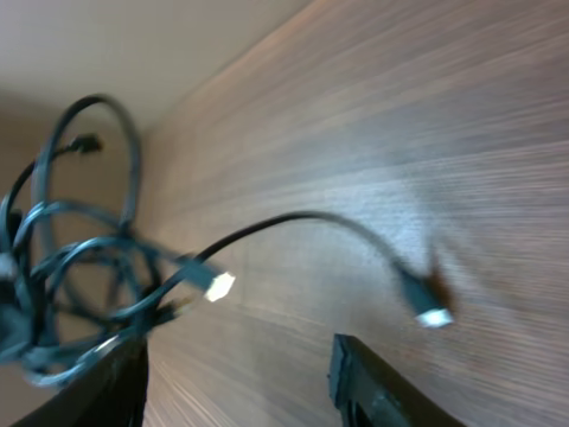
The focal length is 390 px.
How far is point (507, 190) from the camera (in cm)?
23.9
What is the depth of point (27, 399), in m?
0.893
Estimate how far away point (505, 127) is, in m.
0.247
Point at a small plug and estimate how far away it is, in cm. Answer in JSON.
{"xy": [432, 313], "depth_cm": 26.3}
